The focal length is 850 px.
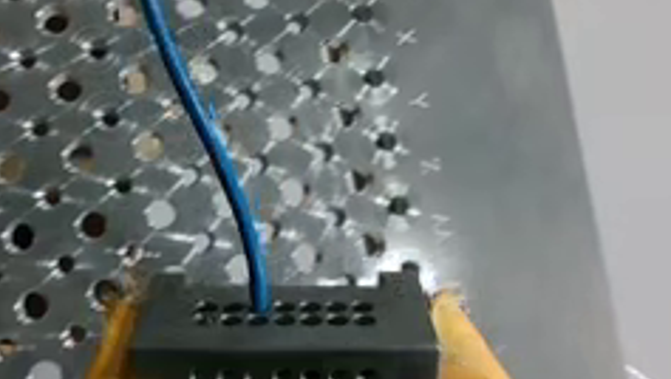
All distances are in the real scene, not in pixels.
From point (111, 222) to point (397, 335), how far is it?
0.147 meters

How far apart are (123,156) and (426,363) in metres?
0.154

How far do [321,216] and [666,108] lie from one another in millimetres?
124

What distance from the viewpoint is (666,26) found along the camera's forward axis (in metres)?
0.294

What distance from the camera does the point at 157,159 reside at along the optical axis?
244mm

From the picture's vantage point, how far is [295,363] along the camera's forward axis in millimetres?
108

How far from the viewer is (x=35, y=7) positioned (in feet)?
0.786

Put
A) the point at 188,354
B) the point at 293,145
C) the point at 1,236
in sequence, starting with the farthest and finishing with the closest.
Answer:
the point at 293,145 → the point at 1,236 → the point at 188,354

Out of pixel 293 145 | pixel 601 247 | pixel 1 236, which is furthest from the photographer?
pixel 601 247

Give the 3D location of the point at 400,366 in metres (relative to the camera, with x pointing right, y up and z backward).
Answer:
(0.008, -0.023, -0.109)

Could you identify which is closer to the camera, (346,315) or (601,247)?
(346,315)

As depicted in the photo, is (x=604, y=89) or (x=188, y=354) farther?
(x=604, y=89)

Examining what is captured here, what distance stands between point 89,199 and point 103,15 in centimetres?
5.4

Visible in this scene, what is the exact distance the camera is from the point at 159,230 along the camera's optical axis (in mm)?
243

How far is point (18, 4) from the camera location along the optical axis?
0.783 ft

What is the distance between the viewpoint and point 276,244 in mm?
250

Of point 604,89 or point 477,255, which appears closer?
point 477,255

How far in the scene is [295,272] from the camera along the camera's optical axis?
9.89 inches

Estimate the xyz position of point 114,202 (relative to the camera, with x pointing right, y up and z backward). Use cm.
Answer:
(-6.3, -0.4, -24.0)

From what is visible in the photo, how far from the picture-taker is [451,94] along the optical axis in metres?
0.267

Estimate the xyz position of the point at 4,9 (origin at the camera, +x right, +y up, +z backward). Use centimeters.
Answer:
(-9.4, 5.1, -23.8)

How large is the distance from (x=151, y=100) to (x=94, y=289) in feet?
0.187

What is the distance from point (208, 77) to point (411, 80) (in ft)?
0.205
